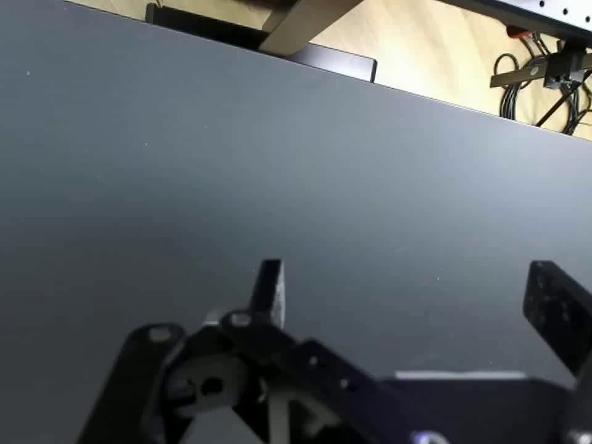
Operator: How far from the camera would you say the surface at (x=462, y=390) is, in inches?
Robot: 3.6 in.
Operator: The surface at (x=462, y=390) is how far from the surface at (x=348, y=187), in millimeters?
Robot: 445 mm.
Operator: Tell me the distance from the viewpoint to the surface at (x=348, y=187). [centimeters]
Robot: 52.9 cm.
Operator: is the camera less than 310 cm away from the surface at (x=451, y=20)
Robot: Yep.
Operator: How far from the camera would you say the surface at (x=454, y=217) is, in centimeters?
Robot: 56.7 cm.
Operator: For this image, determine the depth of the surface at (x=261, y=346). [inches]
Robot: 4.1 in.
